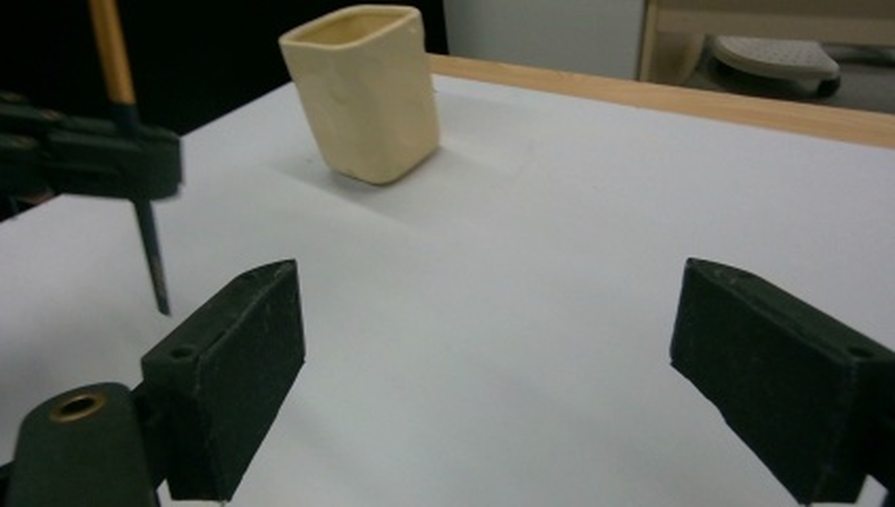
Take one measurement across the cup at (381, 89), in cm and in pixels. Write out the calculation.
Real size: about 9.5 cm
Opposite edges: (309, 117), (429, 71)
Size in the image = sqrt((429 - 309)^2 + (117 - 71)^2) = 129 px
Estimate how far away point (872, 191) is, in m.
0.274
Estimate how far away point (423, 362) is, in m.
0.232
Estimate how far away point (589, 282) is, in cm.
25.5
